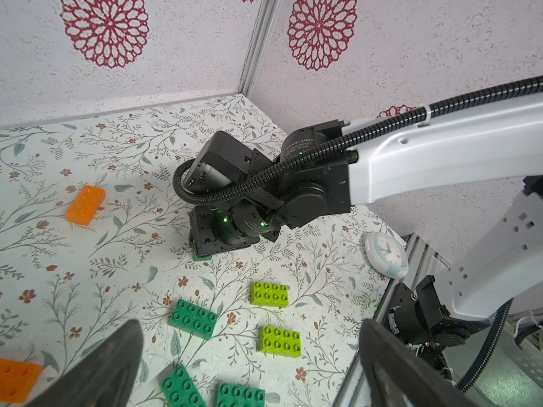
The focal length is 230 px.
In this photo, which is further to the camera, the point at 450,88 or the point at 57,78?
the point at 450,88

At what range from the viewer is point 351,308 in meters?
0.467

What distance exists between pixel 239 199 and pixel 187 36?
595 mm

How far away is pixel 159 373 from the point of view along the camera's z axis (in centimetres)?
28.8

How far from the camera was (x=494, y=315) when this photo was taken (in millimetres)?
347

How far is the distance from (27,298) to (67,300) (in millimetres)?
45

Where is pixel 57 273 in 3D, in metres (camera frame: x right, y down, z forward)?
(-0.307, 0.094, 0.303)

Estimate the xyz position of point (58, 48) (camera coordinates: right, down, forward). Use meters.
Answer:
(-0.425, -0.290, 0.418)

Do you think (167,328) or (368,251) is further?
(368,251)

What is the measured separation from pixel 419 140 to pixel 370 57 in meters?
0.545

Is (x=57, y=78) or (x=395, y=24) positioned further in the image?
(x=395, y=24)

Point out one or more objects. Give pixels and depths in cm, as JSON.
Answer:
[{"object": "mat", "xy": [249, 332], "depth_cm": 36.1}]

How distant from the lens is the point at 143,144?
50.5cm

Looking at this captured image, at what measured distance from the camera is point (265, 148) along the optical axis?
26.99 inches

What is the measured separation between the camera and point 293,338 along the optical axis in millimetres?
366

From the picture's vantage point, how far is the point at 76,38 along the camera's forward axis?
1.413 ft

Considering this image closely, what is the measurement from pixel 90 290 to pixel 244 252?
245mm

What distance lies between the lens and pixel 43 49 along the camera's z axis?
0.403 meters
